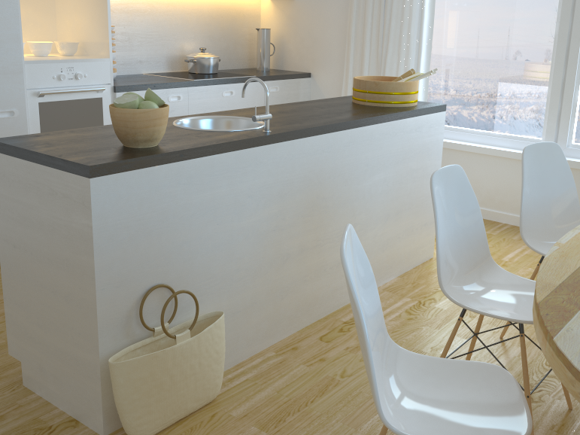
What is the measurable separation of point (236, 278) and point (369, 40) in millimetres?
3073

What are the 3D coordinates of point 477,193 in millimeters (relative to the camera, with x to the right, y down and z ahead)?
(1406, -178, 4938)

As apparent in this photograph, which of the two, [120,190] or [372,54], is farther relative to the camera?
[372,54]

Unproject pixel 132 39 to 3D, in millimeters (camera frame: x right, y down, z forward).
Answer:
(-1164, -1313, 4924)

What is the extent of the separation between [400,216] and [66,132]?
1.86m

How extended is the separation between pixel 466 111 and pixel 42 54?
2.97 meters

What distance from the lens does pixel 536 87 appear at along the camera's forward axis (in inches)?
180

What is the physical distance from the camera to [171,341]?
2.47 m

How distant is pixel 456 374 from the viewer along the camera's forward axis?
1868 millimetres

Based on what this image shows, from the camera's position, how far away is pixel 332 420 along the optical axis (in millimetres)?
2446

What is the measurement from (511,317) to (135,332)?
4.21ft

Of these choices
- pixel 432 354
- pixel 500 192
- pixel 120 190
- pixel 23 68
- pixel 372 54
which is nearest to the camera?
pixel 120 190

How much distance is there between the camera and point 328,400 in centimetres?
257

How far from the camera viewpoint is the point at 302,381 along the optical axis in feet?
8.85

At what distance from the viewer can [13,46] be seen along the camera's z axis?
3.65 meters

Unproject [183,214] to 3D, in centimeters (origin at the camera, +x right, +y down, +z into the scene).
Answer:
(-38, -1, 240)

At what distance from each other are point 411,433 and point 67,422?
1.38m

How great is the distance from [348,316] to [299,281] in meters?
0.39

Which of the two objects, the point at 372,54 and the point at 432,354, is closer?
the point at 432,354

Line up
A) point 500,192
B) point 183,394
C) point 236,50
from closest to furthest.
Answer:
point 183,394 < point 500,192 < point 236,50

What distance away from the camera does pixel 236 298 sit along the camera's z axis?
2.73 m

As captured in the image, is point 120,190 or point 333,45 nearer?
point 120,190

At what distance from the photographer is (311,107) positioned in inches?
139
